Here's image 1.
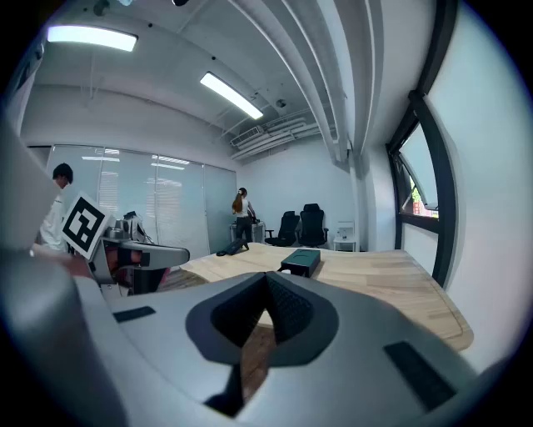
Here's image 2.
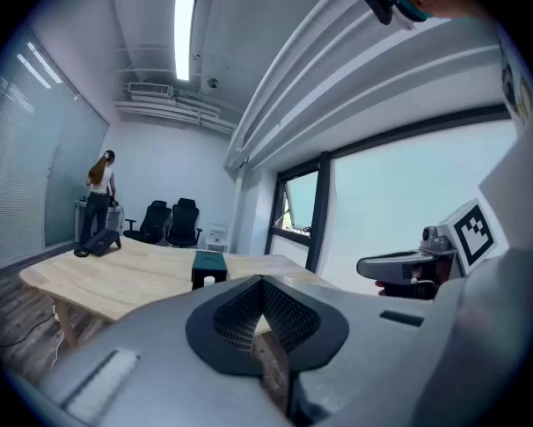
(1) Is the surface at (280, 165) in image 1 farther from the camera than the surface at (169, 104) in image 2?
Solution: yep
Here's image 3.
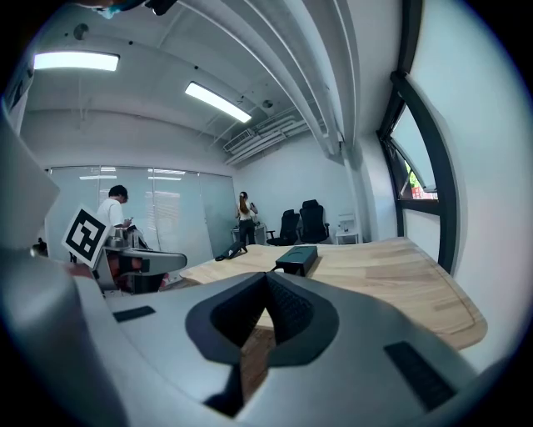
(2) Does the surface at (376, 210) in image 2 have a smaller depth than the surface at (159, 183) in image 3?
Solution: yep
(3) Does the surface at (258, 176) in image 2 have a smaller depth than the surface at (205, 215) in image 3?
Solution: yep
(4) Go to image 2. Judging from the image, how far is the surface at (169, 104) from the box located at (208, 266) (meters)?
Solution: 2.96 meters
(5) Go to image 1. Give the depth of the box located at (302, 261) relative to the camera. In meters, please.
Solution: 0.60 meters
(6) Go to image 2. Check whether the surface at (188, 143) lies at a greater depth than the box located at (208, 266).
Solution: yep
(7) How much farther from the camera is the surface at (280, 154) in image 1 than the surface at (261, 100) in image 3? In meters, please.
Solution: 1.15 meters
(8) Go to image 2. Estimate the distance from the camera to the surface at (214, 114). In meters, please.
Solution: 2.16 meters
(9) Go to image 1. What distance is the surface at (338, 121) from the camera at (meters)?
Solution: 1.10 meters
